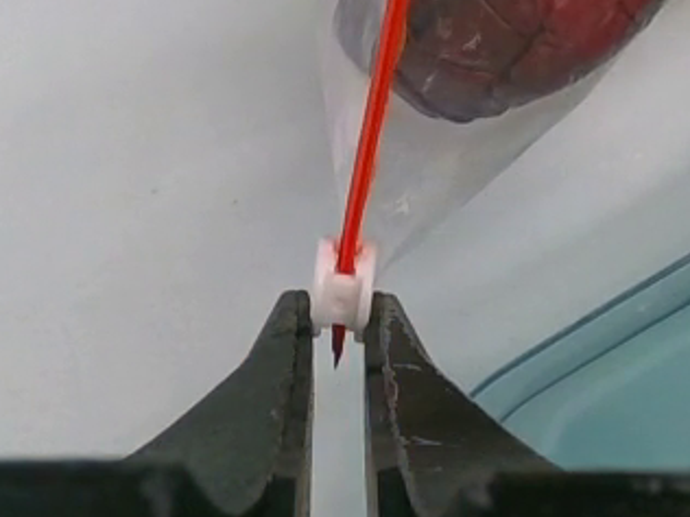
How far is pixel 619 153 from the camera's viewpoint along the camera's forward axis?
29.9 centimetres

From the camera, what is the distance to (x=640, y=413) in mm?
309

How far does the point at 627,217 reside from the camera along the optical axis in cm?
30.2

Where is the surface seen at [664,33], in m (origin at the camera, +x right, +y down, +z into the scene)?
(0.111, -0.078, 0.291)

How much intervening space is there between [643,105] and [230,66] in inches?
6.01

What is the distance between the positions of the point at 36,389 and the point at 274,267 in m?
0.119

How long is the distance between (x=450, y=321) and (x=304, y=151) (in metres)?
0.084

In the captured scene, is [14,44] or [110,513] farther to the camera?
[14,44]

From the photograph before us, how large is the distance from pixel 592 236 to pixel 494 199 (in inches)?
1.47

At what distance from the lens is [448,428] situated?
0.089 metres

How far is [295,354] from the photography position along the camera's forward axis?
115 millimetres

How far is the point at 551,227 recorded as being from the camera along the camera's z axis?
12.12 inches

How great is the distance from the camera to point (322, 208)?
12.79 inches

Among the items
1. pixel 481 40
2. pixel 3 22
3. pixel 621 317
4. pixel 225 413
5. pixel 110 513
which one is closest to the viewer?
pixel 110 513

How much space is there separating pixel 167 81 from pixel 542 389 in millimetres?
184

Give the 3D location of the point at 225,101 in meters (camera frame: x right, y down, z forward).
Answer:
(-0.046, -0.061, 0.327)

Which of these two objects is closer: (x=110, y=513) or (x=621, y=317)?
(x=110, y=513)

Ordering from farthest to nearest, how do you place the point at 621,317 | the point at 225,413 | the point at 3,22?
the point at 3,22 > the point at 621,317 > the point at 225,413

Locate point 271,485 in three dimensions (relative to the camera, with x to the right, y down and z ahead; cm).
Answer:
(-0.7, 2.0, 7.8)

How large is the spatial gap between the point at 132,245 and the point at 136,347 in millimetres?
42

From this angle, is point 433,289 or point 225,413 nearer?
point 225,413

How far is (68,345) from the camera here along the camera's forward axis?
356mm

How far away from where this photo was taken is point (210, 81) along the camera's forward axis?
32.7 cm
